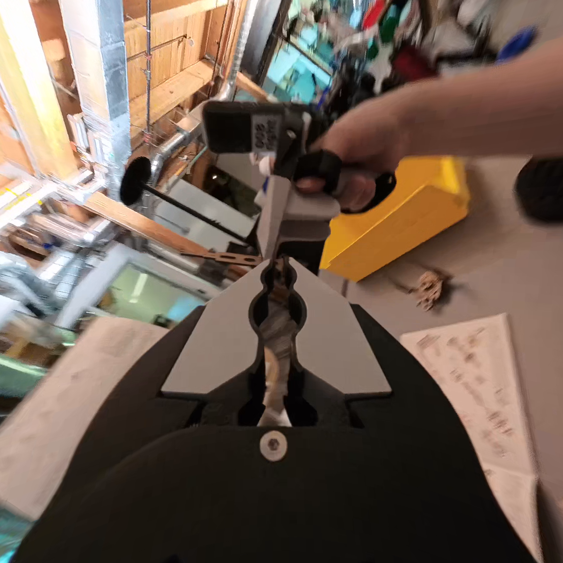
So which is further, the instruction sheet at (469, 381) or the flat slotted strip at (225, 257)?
The instruction sheet is deeper.
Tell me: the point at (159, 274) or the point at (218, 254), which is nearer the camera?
The point at (218, 254).
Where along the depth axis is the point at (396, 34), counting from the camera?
Its depth is about 1.644 m.
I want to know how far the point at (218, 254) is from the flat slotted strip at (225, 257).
They're about 0.008 m apart.
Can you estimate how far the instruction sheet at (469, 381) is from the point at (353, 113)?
They're about 0.311 m apart.
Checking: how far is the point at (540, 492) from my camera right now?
Somewhere near 0.193 m.
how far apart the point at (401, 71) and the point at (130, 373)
Looks like 0.886 m.
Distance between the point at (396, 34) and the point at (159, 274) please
That's roughly 4.085 m.
